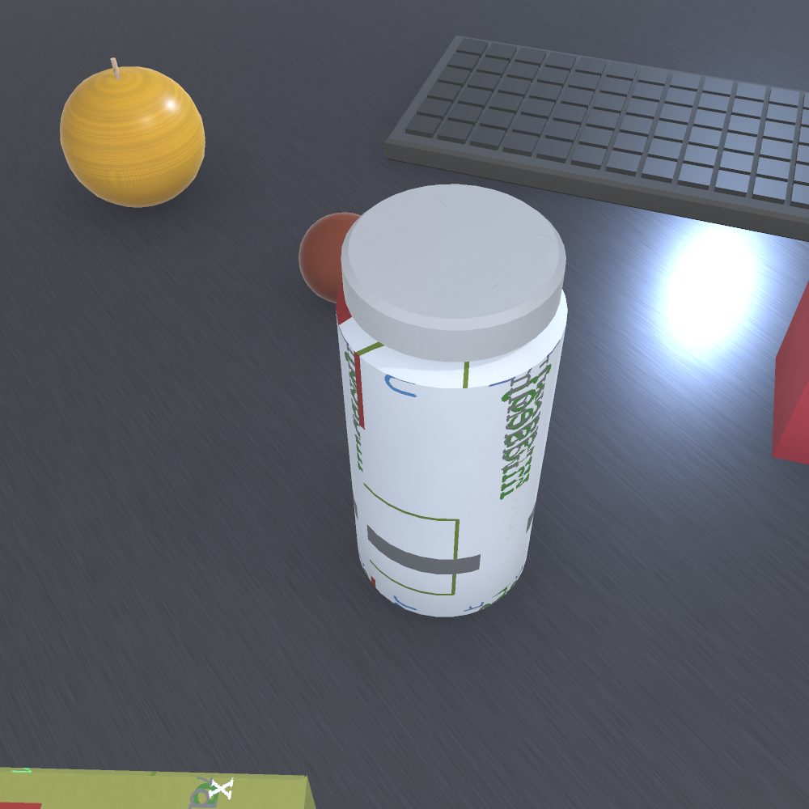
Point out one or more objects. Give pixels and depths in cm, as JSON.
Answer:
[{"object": "jar", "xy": [448, 388], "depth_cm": 23.0}]

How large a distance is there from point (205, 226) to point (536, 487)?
0.875 feet

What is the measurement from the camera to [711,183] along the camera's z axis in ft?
1.56

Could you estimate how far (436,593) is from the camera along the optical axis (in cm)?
30.8

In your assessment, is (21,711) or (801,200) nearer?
(21,711)

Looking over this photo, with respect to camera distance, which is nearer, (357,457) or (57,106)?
(357,457)

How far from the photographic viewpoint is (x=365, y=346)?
0.24 m

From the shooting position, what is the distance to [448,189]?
0.25m

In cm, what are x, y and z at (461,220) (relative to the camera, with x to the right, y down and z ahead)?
(1.5, -5.0, 24.3)

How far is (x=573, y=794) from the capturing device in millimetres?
286

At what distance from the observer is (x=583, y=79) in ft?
1.77

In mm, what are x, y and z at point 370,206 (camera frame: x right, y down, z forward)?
(-18, -107, 489)

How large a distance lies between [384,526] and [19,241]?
0.29 meters

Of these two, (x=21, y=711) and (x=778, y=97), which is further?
(x=778, y=97)

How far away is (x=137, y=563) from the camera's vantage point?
1.126 ft

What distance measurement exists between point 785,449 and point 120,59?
48.2 cm

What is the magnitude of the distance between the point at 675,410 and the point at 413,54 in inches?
13.06

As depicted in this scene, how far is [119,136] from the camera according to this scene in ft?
1.44
